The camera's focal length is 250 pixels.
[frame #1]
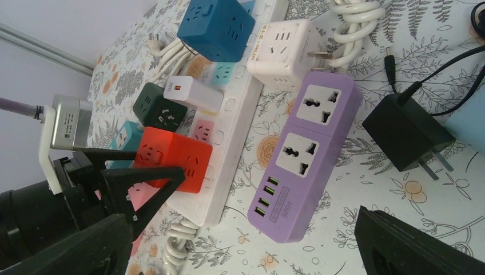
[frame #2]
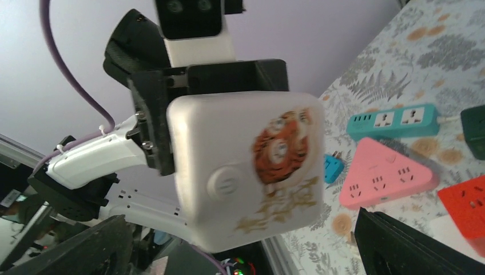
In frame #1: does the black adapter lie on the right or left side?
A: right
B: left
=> A: right
